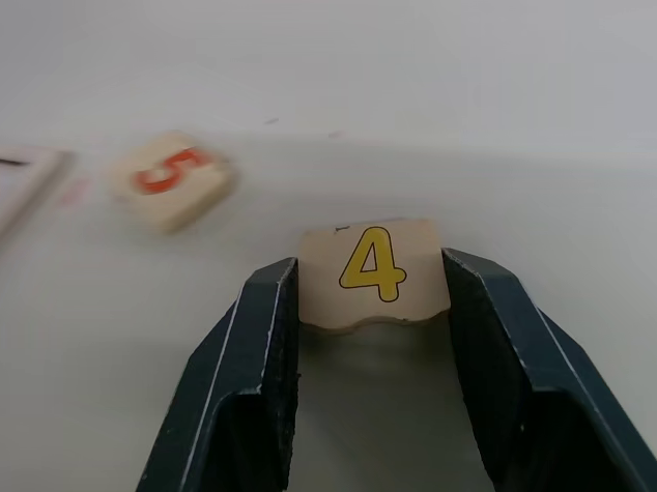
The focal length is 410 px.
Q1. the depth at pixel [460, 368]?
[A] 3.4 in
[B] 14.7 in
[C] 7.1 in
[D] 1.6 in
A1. [A]

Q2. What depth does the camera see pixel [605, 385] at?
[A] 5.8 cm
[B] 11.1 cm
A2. [A]

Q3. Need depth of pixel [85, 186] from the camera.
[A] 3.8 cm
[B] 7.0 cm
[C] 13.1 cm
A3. [C]

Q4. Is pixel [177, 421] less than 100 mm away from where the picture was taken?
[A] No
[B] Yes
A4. [B]

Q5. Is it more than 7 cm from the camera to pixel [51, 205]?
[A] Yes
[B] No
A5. [A]

